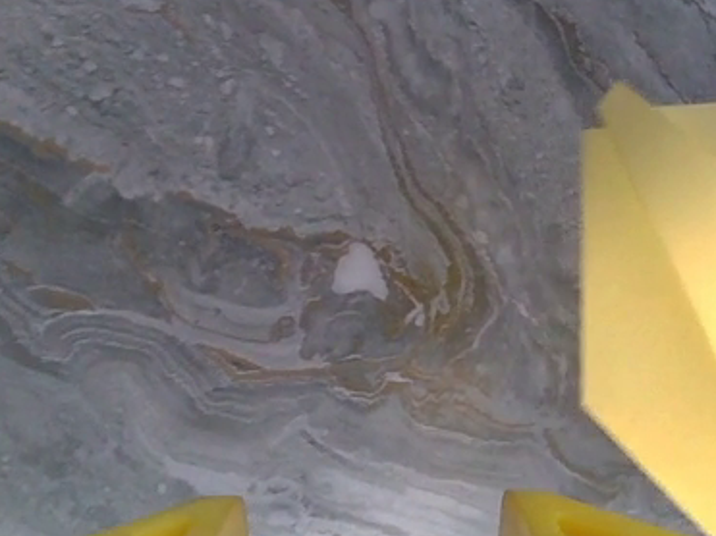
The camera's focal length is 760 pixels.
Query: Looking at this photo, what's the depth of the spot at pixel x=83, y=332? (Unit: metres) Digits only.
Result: 0.20
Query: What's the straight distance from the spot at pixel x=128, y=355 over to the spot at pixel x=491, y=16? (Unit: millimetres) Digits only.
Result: 189
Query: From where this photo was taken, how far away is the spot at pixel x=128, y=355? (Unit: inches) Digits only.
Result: 8
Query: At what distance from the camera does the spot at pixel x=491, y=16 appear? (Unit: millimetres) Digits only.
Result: 293
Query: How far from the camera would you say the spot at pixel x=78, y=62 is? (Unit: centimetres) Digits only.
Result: 20
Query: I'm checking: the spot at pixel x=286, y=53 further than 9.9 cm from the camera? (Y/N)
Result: Y
